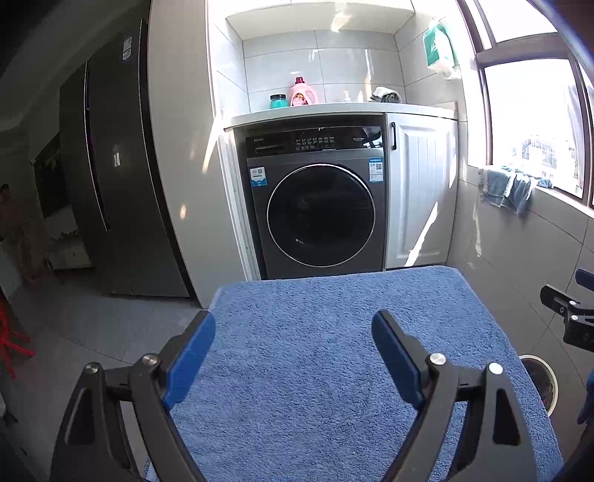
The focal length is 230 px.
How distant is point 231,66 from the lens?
92.1cm

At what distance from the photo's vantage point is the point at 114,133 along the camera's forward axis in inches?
31.95

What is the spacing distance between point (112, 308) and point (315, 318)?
1.64m

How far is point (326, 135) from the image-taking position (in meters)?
0.85

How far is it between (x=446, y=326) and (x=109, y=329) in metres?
1.70

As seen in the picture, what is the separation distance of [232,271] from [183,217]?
1.160 ft

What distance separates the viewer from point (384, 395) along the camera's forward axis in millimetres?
252

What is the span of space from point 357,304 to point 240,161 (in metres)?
0.80

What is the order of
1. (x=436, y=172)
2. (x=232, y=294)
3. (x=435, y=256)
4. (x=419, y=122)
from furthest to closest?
1. (x=435, y=256)
2. (x=436, y=172)
3. (x=419, y=122)
4. (x=232, y=294)

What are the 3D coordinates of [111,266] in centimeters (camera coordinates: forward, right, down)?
(121.2, -126.5, 11.7)

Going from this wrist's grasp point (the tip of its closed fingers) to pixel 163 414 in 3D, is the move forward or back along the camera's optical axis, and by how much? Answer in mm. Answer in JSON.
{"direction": "back", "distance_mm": 85}

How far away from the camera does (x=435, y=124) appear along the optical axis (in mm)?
795

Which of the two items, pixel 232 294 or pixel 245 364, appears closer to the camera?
pixel 245 364

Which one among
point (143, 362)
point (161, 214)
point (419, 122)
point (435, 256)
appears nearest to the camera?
point (143, 362)

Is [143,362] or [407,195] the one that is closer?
[143,362]

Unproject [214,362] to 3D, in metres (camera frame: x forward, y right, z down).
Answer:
(0.338, -0.135, 0.190)

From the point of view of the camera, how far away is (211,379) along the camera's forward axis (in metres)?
0.31

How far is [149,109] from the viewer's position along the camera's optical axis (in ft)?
2.52

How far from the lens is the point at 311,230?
40.27 inches

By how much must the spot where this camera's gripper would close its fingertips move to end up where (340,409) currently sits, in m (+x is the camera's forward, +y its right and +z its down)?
(0.116, 0.063, 0.178)

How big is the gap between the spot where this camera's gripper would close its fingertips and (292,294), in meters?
0.36

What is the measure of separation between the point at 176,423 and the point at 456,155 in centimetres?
136.7

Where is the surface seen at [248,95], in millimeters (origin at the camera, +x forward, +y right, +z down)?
(1303, -313, -1077)

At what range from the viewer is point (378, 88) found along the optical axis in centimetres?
113.1

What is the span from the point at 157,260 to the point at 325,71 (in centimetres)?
163.0

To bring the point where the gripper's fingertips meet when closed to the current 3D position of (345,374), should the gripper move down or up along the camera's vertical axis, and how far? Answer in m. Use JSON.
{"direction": "down", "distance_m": 0.151}

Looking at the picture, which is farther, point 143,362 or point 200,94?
point 200,94
